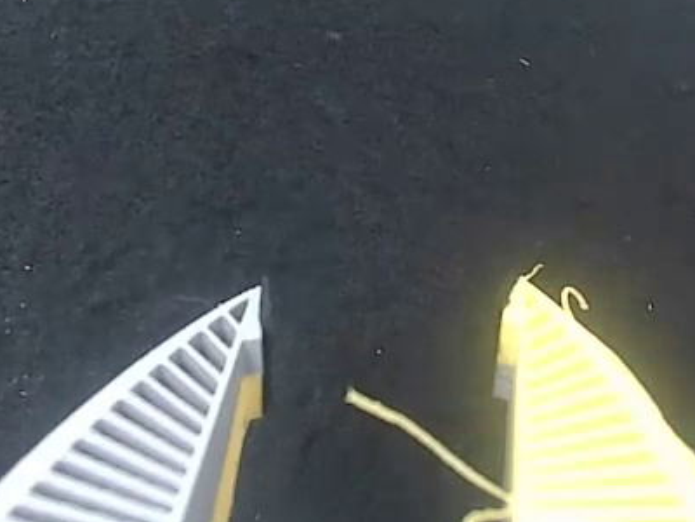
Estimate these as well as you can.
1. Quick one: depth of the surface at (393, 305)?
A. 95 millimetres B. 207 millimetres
B
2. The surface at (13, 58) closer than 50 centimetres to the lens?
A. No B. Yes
B
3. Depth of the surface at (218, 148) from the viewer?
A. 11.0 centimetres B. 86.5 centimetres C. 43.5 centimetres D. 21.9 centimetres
D
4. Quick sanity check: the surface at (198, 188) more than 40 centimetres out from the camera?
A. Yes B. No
B
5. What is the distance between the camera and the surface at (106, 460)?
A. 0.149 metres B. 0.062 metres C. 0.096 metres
C
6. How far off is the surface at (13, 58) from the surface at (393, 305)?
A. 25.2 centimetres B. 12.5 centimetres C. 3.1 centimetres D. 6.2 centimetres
B
